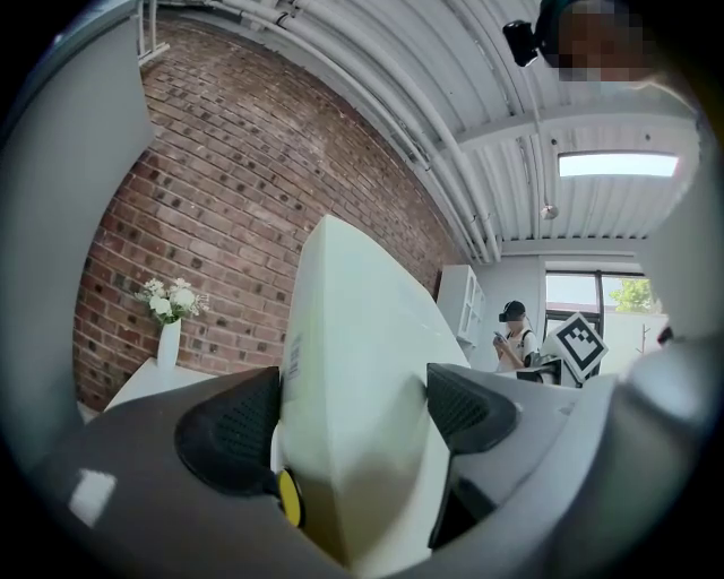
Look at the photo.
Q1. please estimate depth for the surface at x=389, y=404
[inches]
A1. 3.0 in.

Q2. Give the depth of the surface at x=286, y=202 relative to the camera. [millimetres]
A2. 710 mm.

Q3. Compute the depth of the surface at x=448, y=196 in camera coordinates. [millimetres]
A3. 1522 mm.

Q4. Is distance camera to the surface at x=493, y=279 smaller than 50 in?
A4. No.

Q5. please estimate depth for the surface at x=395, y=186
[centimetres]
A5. 120.4 cm.

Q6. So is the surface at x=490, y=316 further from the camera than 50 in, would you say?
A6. Yes.

